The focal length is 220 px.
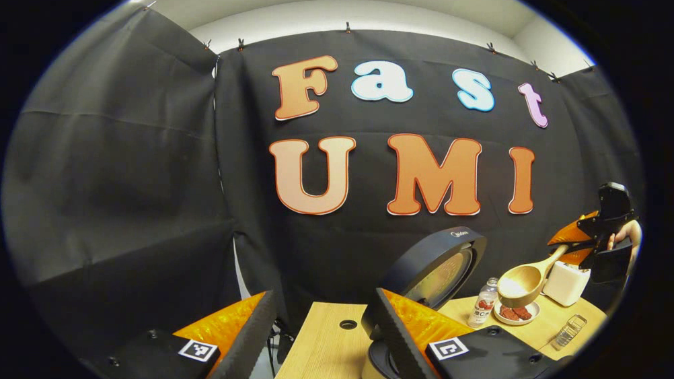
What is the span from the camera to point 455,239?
9.64 inches

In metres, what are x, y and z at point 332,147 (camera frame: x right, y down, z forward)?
(-0.014, -0.164, 0.728)

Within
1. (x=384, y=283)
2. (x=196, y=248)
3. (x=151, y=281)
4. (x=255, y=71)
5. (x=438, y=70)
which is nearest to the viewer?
(x=384, y=283)

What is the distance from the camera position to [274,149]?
781mm

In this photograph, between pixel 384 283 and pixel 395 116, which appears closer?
pixel 384 283

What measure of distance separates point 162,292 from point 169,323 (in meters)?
0.130

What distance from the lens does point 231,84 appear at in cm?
78.5

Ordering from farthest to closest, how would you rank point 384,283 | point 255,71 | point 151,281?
point 255,71, point 151,281, point 384,283

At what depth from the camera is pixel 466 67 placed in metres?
0.650

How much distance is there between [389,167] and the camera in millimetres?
698

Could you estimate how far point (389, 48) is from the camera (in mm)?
692

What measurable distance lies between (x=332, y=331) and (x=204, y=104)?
3.558 ft

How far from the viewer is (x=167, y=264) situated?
460mm

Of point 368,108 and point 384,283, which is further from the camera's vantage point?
point 368,108

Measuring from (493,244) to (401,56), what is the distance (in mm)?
910

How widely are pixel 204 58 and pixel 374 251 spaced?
1.198 m

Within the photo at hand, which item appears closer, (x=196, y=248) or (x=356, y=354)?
(x=356, y=354)

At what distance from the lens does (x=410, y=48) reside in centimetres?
67.9

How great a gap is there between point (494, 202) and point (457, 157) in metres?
0.248

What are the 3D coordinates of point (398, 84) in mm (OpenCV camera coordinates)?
(234, -445, 691)

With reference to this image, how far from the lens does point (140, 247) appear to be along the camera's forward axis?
376 mm

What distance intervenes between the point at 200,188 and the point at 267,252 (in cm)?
42.6

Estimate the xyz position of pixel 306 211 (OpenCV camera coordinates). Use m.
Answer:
(-0.113, 0.093, 0.783)
